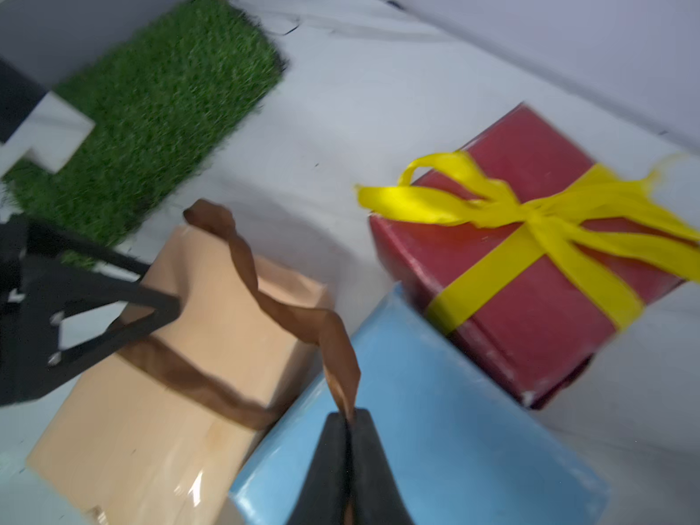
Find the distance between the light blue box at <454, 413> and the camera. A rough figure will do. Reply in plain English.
The light blue box at <454, 413> has a depth from the camera of 15 centimetres.
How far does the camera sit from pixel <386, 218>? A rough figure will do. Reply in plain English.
The distance between the camera and pixel <386, 218> comes out to 19 centimetres.
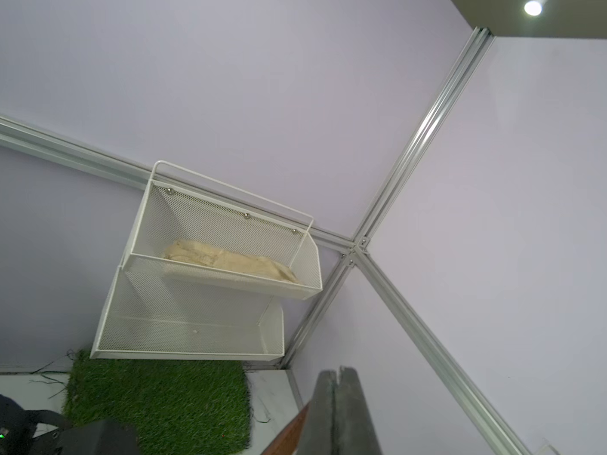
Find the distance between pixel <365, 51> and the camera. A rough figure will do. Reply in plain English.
Pixel <365, 51> has a depth from the camera of 54 centimetres.
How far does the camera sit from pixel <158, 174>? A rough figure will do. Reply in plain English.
The distance between the camera and pixel <158, 174> comes out to 52 centimetres.
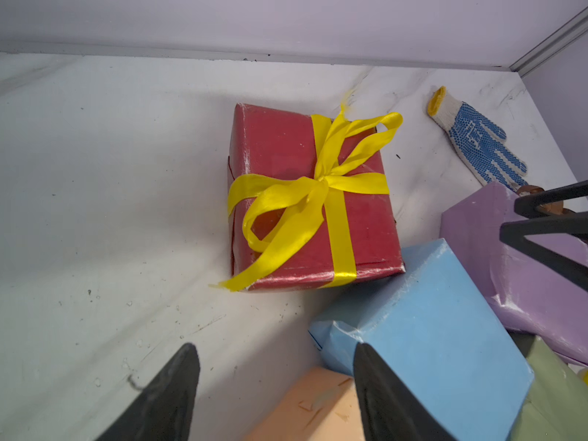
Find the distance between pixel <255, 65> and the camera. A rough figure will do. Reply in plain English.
Pixel <255, 65> has a depth from the camera of 31 centimetres.
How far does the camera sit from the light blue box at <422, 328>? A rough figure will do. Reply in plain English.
The distance between the camera and the light blue box at <422, 328> comes out to 19 centimetres.
